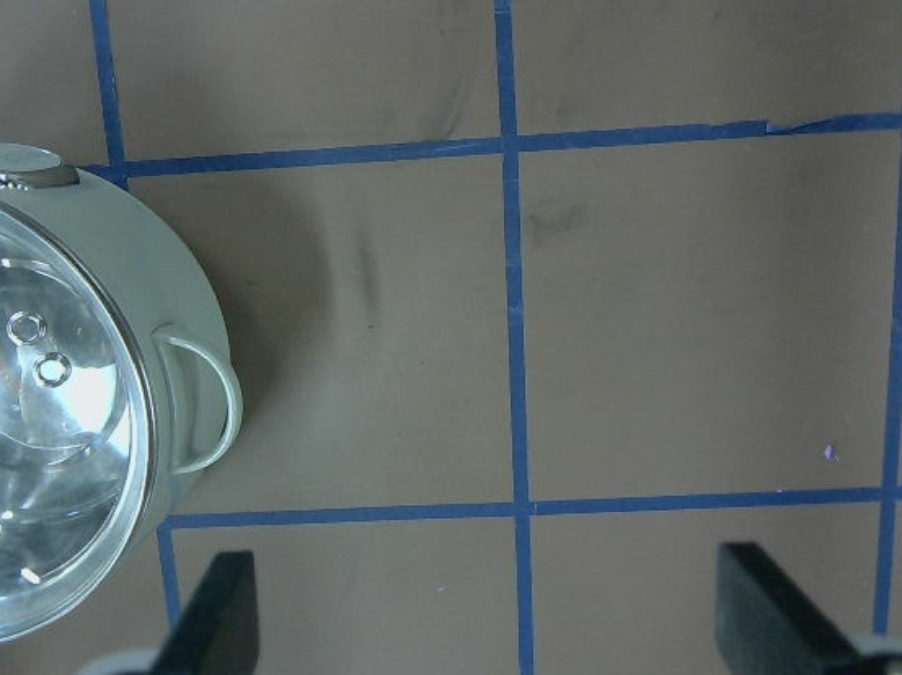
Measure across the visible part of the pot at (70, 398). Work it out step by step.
True size ≈ 22.9 cm
Opposite edges: (70, 167), (70, 610)
Size in pixels = 610 − 167 = 443 px
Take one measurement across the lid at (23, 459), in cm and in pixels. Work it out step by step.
True size ≈ 20.8 cm
Opposite edges: (23, 217), (23, 631)
Size in pixels = 631 − 217 = 414 px
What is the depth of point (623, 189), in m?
0.464
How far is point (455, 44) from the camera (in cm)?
45.2
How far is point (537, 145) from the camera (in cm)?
46.1
